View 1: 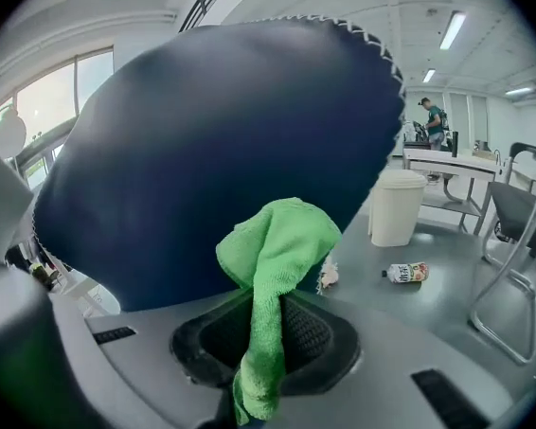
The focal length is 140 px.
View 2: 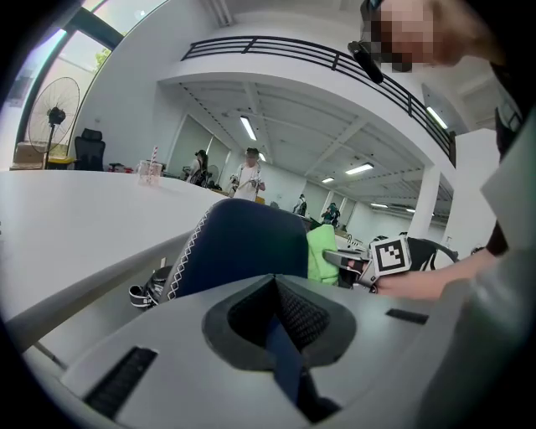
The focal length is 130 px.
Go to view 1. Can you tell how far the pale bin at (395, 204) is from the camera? Looks like 561 mm.
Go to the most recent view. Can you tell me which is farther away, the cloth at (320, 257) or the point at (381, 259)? Probably the cloth at (320, 257).
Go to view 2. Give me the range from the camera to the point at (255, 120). It's 2915 mm away.
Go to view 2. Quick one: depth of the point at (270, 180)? Approximately 5324 mm.
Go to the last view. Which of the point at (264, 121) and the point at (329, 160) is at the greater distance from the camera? The point at (329, 160) is deeper.
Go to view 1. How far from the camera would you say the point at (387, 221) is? Roughly 622 mm from the viewpoint.
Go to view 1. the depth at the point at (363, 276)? It's about 555 mm away.
